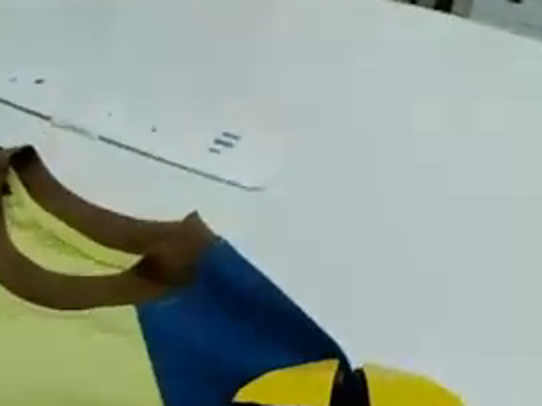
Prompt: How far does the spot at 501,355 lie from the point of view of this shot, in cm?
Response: The spot at 501,355 sits about 14.8 centimetres away.

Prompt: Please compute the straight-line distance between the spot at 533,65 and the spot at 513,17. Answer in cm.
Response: 153.0 centimetres or so.

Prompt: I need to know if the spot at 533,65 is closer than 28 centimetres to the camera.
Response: Nope

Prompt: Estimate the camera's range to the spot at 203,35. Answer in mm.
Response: Looks like 409 millimetres.

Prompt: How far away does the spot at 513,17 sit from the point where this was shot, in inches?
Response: It's about 62.0 inches away.

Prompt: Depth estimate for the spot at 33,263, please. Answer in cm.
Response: Close to 17.4 centimetres.

